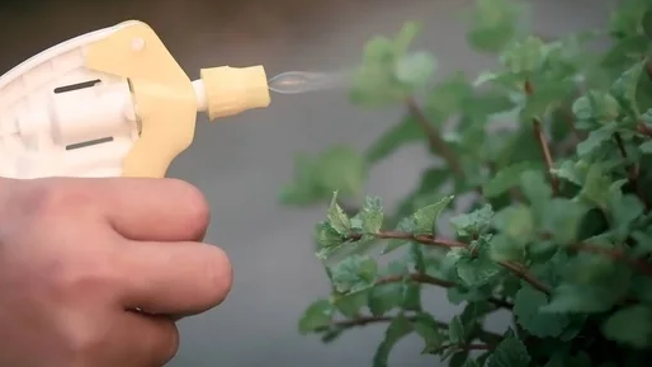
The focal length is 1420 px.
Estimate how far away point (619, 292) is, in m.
0.407
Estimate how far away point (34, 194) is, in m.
0.474
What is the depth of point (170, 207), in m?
0.487
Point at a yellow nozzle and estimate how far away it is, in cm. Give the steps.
Position in the image: (235, 90)
Opposite edges: (206, 93), (268, 86)
Span in pixels = √((268 − 206)² + (93 − 86)²) = 62 px
Real span ≈ 2.2 cm
Distance = focal length × real span ÷ span in pixels = 1420 × 2.2 ÷ 62 = 50.4 cm
